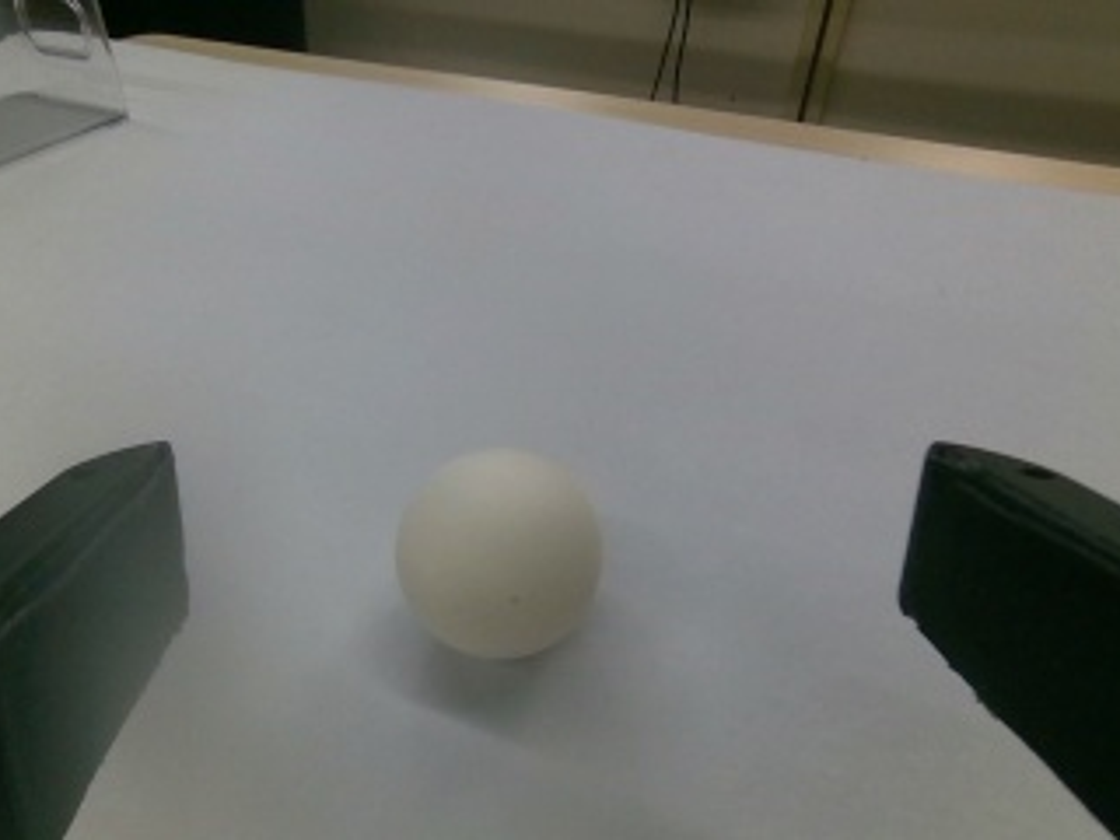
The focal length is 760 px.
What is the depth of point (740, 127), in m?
0.443
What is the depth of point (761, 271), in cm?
27.0
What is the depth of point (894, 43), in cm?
123.1
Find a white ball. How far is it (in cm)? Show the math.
Position in the image: (502, 537)
Endpoints: (498, 449), (498, 656)
Span in the image = 656 - 449 = 207 px
Real span ≈ 3.8 cm
Distance from the camera = focal length * real span / span in the image = 760 * 3.8 / 207 = 14.0 cm
